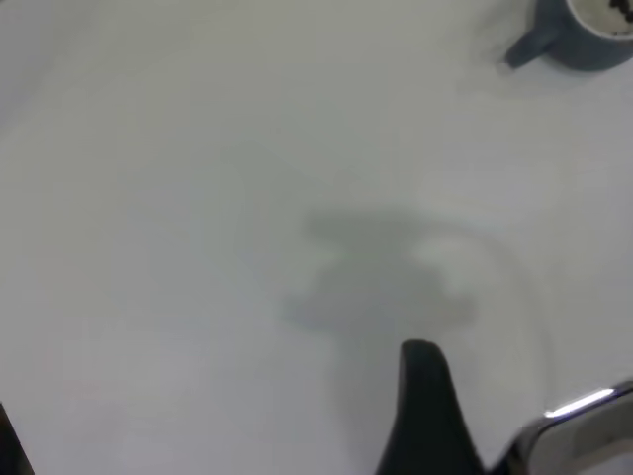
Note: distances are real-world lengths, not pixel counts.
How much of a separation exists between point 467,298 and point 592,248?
0.377 feet

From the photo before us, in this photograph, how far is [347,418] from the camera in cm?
56.1

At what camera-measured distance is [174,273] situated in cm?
57.6

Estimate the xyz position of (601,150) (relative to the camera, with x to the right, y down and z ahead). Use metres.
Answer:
(0.240, -0.081, 0.527)

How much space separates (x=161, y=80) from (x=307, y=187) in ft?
0.556

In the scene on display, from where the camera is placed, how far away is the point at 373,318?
1.823 ft

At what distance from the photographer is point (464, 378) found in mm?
548

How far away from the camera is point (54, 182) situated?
58.7 centimetres

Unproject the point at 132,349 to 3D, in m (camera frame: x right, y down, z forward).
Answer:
(-0.183, 0.101, 0.583)

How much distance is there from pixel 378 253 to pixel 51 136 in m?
0.331

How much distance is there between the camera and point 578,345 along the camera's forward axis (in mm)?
535

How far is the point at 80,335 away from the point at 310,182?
0.267m

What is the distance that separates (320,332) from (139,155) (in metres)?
0.239

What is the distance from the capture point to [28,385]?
597mm

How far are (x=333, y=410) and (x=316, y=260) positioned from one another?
13.9cm

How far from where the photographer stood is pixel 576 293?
53.4 cm

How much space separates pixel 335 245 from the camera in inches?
21.95

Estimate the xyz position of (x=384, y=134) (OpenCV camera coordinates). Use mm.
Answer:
(55, -100, 549)

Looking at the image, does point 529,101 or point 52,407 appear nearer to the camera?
point 529,101
